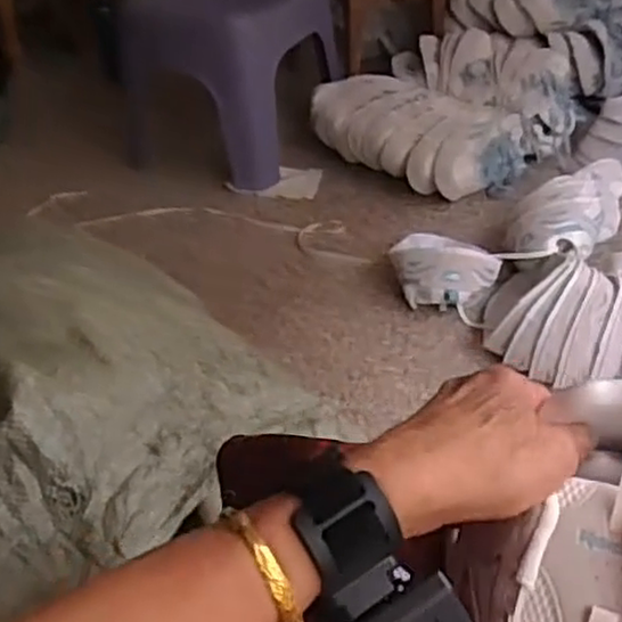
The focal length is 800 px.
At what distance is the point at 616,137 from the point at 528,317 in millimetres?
619

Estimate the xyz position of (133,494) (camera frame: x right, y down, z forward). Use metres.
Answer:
(-0.151, 0.157, 0.676)

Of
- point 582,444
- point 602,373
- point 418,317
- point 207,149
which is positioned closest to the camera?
point 582,444

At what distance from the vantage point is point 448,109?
1470mm

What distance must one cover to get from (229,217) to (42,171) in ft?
1.44

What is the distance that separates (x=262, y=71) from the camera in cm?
150.6

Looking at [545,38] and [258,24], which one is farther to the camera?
[545,38]

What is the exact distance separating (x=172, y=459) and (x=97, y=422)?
8.5 centimetres

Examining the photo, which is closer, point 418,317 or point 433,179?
point 418,317

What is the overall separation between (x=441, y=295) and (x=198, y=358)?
0.46m

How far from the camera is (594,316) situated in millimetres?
1012

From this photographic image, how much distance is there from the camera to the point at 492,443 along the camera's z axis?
0.32m

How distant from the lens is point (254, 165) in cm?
157.5

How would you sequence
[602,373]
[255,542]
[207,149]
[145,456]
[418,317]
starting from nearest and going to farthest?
[255,542] < [145,456] < [602,373] < [418,317] < [207,149]

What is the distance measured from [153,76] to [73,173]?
260 millimetres

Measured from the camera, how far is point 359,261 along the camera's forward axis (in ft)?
4.47

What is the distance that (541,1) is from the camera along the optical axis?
5.388ft

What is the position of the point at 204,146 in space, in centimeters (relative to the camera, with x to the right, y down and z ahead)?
(-21.5, -33.2, 161.7)

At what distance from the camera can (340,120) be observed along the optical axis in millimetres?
1567

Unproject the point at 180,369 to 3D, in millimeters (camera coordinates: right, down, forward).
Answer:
(-131, 59, 804)

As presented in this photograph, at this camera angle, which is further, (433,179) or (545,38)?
(545,38)

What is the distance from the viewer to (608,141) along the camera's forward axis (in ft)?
4.96

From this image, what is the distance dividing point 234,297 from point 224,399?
52.3 cm
